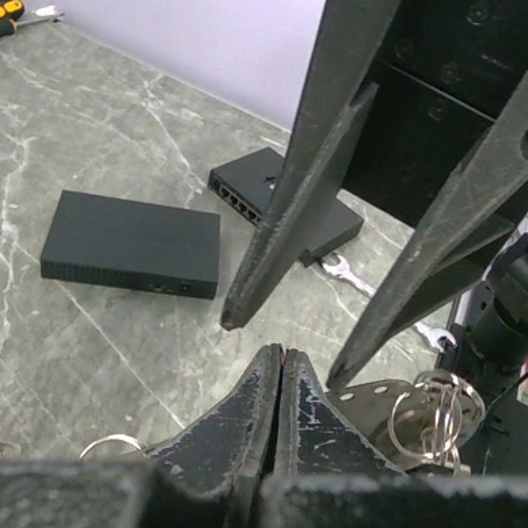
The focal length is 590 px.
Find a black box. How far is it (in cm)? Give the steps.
Position in the image: (122, 243)
Endpoints: (50, 233), (217, 258)
Span in the image = √((217 − 50)² + (258 − 233)²) = 169 px
Real span ≈ 15.5 cm
Distance from the camera = focal length × real span / span in the image = 590 × 15.5 / 169 = 54.1 cm
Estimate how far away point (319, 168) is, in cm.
15.2
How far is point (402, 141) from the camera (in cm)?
18.1
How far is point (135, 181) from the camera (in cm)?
65.7
